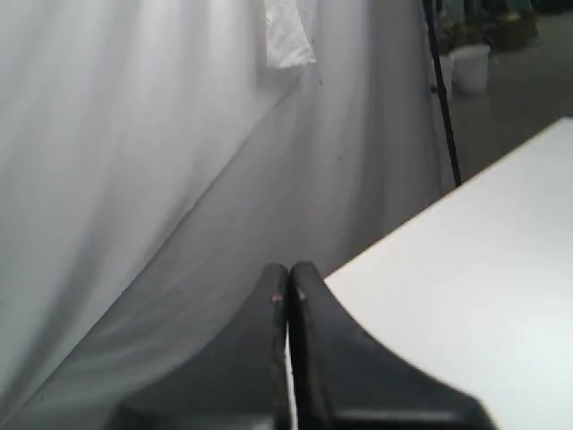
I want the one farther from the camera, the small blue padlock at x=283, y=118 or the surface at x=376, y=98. I can't tell, because I don't see any small blue padlock.
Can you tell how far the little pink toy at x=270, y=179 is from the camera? I can't answer that: there isn't a little pink toy in the photo.
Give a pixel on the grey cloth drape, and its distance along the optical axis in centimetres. x=135, y=161, 103 centimeters
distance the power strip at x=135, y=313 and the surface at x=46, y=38 I don't see any power strip in this image.
